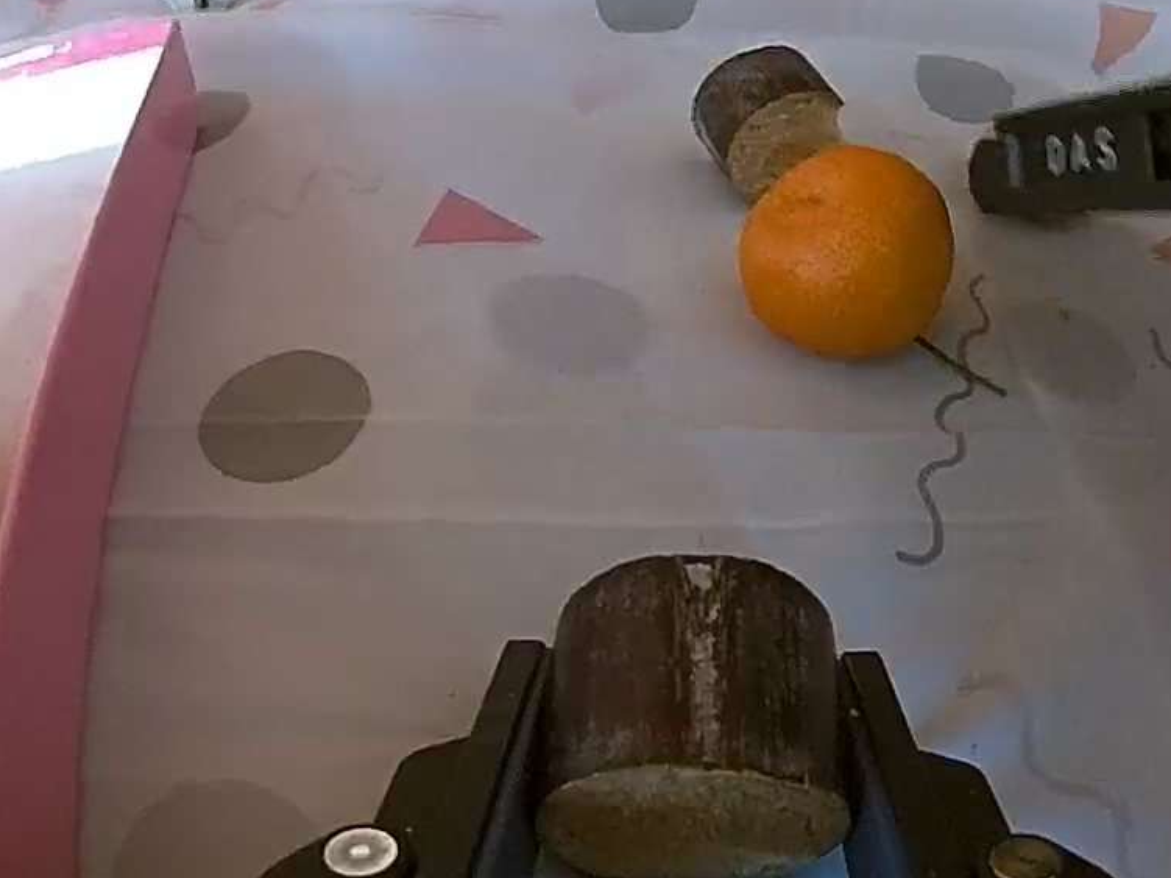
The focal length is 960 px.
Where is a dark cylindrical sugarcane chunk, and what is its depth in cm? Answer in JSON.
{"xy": [699, 688], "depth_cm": 9.3}
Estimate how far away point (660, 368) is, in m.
0.171
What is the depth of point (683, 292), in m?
0.187
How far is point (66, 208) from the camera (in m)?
0.187
